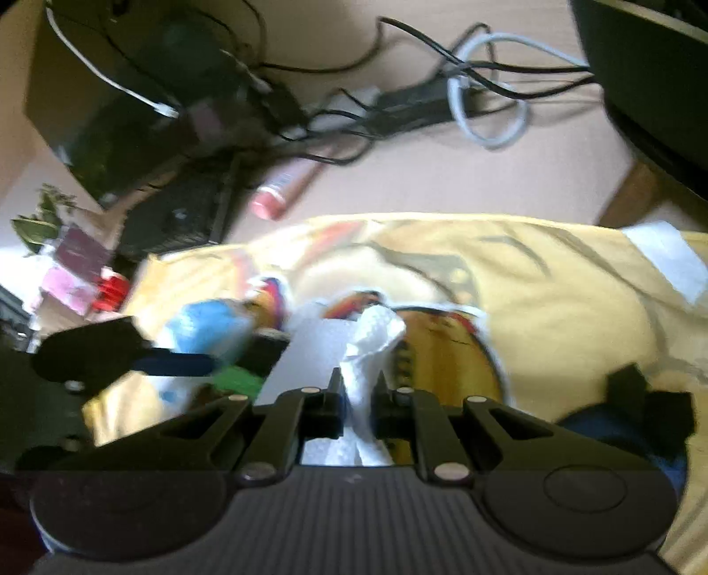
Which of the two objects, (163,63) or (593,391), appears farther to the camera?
(163,63)

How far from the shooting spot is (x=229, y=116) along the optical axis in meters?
0.28

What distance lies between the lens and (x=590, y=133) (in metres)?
0.20

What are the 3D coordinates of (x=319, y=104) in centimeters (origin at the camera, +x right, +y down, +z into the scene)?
(-4.6, -25.8, 39.0)

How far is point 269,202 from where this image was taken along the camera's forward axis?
32.7 cm

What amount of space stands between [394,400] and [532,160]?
230 mm

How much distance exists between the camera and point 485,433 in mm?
69

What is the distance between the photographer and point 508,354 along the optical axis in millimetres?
164

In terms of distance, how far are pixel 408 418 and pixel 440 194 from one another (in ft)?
0.68

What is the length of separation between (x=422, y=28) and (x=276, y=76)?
0.22 meters

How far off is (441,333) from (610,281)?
0.356 ft

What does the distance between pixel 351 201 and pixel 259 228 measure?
0.12 m

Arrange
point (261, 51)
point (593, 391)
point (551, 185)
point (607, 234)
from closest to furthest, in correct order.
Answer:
1. point (593, 391)
2. point (607, 234)
3. point (551, 185)
4. point (261, 51)

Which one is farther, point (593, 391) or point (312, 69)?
point (312, 69)

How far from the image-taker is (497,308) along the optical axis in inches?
7.09

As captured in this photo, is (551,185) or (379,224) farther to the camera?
(379,224)

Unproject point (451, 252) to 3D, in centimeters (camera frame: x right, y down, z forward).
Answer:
(6.6, -2.9, 21.4)

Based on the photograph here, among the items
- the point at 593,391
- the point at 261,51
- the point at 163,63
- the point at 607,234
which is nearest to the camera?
the point at 593,391

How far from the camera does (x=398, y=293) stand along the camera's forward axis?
217mm

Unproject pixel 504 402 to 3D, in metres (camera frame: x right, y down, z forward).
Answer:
(0.078, 0.055, 0.152)

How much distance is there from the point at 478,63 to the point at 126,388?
1.640 feet

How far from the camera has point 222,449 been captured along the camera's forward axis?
61mm

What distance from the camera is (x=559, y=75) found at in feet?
0.74
